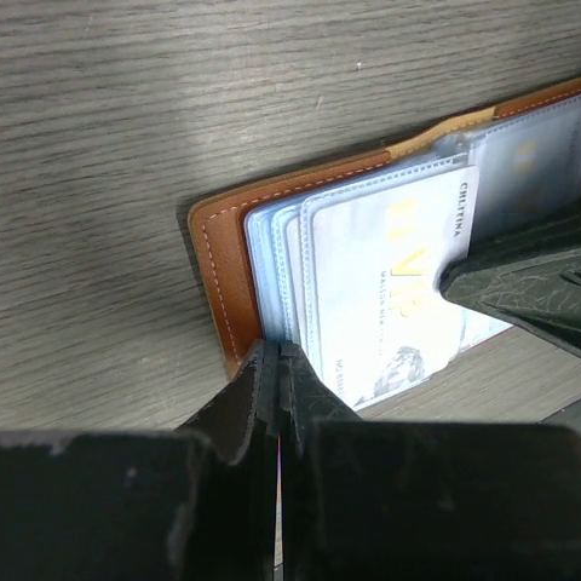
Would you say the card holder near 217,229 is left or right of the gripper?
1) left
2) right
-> 1
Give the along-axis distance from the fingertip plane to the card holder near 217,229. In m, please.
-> 0.008 meters
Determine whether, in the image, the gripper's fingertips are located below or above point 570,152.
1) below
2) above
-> 1
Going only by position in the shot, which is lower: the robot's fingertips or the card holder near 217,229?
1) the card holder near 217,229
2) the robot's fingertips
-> 2
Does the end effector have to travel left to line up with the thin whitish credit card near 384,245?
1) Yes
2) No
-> 2
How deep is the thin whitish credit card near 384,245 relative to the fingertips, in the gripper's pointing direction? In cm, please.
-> 1.8 centimeters
